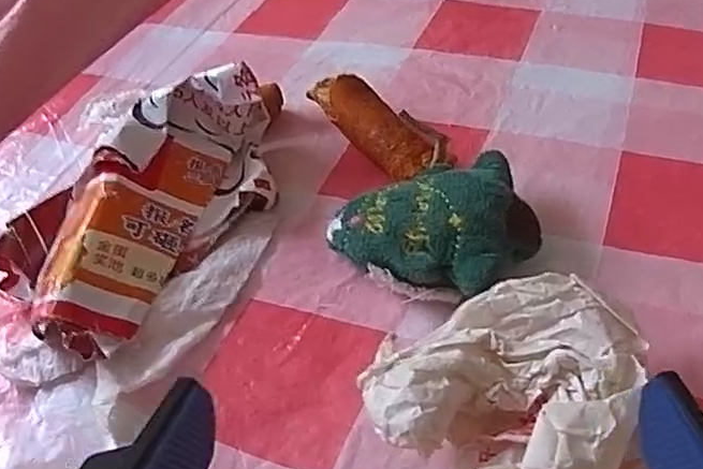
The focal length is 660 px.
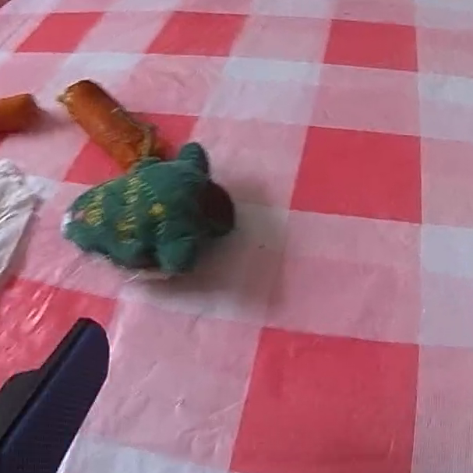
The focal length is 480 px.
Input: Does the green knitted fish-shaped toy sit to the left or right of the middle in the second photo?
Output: left
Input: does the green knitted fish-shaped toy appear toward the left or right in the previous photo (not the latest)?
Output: right
